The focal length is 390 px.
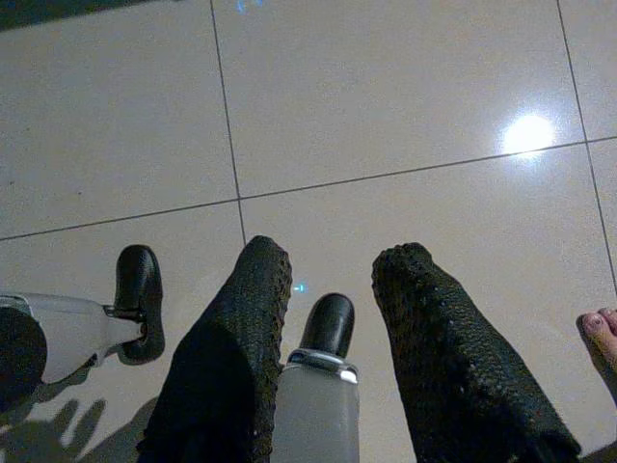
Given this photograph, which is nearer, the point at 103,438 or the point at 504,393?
the point at 504,393

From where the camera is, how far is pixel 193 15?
66.4 cm

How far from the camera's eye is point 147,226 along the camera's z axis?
64.8 cm

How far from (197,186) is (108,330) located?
0.270 metres

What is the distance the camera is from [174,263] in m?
0.641

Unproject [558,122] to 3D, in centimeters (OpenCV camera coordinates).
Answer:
(41.3, -17.2, 63.8)

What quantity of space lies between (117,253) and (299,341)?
13.26 inches

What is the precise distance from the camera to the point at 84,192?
2.147 feet

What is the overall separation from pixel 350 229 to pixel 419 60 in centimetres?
30.8

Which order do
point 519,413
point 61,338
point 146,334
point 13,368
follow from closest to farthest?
point 519,413 < point 13,368 < point 61,338 < point 146,334

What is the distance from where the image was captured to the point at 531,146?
2.089 ft

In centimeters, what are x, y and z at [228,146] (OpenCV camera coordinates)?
(-13.7, -13.6, 65.2)

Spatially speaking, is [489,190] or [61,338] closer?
[61,338]

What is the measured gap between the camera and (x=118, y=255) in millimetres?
641

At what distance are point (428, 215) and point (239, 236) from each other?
0.313m

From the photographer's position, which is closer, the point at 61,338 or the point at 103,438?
the point at 61,338

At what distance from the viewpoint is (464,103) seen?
2.112ft

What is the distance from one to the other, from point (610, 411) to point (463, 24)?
66.2 cm

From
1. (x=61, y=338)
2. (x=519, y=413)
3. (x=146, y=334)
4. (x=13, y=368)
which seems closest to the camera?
(x=519, y=413)

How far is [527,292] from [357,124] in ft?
1.279

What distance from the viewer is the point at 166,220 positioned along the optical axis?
2.124ft

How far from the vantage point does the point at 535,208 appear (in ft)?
2.072

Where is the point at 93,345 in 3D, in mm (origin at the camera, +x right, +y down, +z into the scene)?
(-235, 129, 413)
